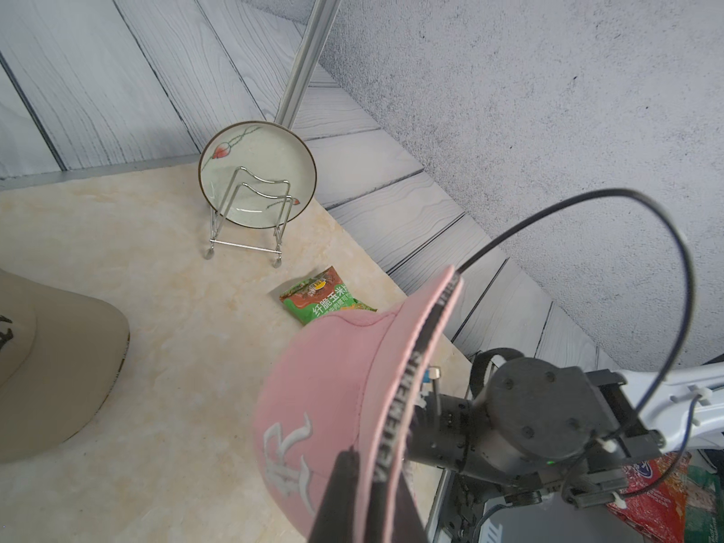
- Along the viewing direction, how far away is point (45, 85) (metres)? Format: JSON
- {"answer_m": 0.369}
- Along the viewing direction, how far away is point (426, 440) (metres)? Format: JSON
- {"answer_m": 0.233}
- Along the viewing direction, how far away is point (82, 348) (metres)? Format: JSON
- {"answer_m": 0.306}
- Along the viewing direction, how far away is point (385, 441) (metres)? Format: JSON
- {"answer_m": 0.071}
